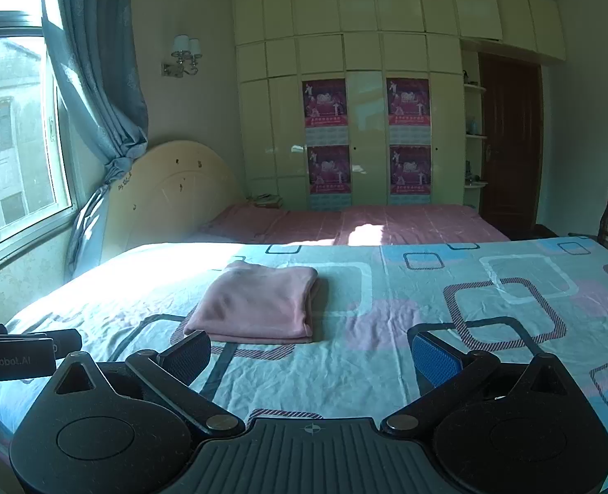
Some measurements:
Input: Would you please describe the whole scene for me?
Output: This is a bedroom seen from behind a black gripper, with a folded pink cloth resting on a light blue sheet patterned with rounded squares. Behind it are a pink-covered bed with a curved cream headboard and a wall of pale cupboards with four pinkish posters. A window with a blue curtain lets in daylight on the left, and a dark brown door stands on the right.
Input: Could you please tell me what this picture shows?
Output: A folded pink cloth lies on a bed with a patterned light blue sheet in a bedroom, with a black gripper in the foreground.
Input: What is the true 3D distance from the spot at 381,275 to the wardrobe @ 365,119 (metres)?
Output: roughly 2.20 meters
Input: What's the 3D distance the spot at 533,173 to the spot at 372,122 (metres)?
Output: roughly 2.11 meters
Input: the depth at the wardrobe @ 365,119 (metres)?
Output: roughly 2.54 meters
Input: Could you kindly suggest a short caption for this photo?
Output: Folded pink cloth on a patterned bed
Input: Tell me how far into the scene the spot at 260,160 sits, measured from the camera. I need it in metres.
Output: roughly 2.85 meters
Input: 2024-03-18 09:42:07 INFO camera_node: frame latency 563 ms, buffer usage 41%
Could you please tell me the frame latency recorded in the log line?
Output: 563 ms
